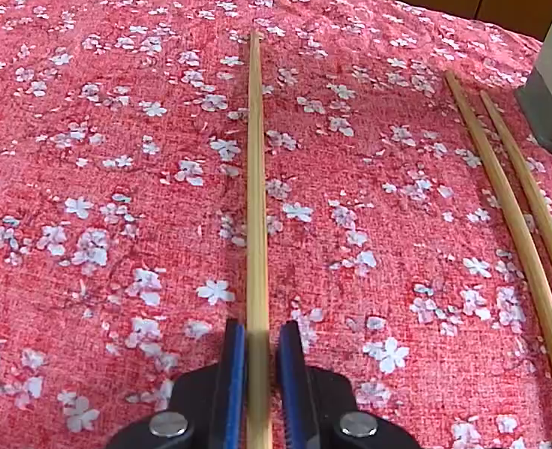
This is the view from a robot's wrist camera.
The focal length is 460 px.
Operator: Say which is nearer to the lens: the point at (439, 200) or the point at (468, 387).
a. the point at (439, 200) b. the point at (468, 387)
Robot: b. the point at (468, 387)
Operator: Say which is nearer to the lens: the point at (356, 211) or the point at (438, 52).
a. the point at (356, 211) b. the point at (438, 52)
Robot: a. the point at (356, 211)
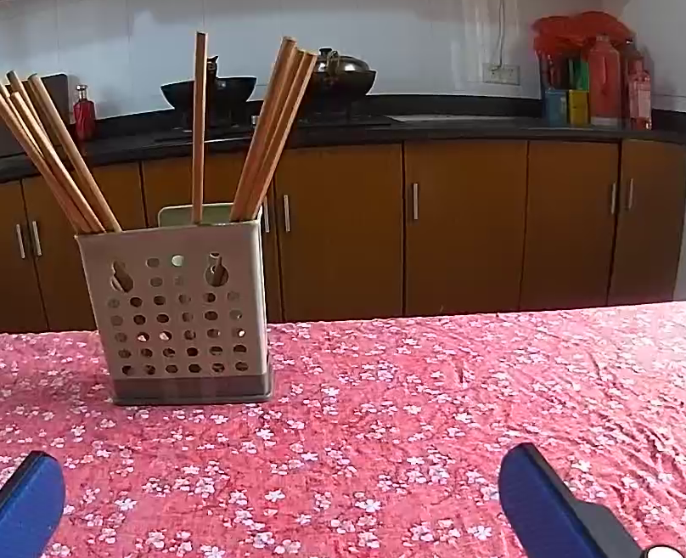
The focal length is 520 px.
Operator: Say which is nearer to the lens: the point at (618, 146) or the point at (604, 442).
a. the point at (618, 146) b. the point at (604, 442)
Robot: b. the point at (604, 442)
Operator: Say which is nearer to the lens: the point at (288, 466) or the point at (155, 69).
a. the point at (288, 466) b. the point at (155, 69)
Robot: a. the point at (288, 466)
